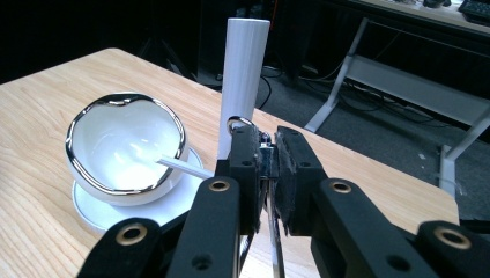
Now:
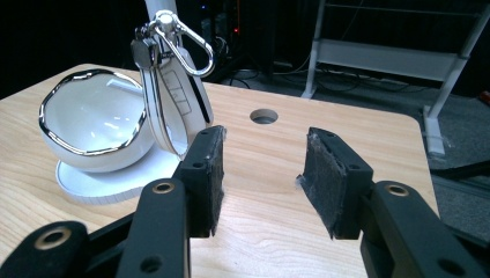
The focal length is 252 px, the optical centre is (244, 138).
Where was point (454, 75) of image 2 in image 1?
[485, 124]
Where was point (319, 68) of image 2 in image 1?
[345, 82]
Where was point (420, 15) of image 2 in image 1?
[464, 51]
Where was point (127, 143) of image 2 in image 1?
[153, 186]
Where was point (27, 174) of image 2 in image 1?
[42, 180]
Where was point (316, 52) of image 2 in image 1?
[346, 67]
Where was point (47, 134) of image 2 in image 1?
[72, 162]
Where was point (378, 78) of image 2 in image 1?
[403, 104]
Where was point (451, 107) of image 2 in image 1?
[471, 151]
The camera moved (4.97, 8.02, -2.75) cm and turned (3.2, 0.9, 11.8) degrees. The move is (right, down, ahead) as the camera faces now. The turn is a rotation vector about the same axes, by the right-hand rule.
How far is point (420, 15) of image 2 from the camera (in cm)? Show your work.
In image 1: (464, 51)
Lens distortion: small
Corrected for the turn = (464, 51) rotated by (-3.2, -0.9, -11.8) degrees = (432, 26)
Disparity in x = 432 - 420 = 12 px
Pixels from centre = 432 - 244 = 188 px
Depth = (focal length * move right - pixels from centre * move ahead) / disparity = (252 * 4.97 - 188 * (-2.75)) / 12 = (1252.44 - (-517)) / 12 = 1769.44 / 12 = 147.5 cm
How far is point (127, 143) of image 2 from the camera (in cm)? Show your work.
In image 1: (153, 186)
Lens distortion: small
Corrected for the turn = (153, 186) rotated by (-3.2, -0.9, -11.8) degrees = (161, 219)
Disparity in y = 219 - 143 = 76 px
Pixels from centre = 219 - 138 = 81 px
Depth = (focal length * move down - pixels from centre * move ahead) / disparity = (252 * 8.02 - 81 * (-2.75)) / 76 = (2021.04 - (-222.75)) / 76 = 2243.79 / 76 = 29.5 cm
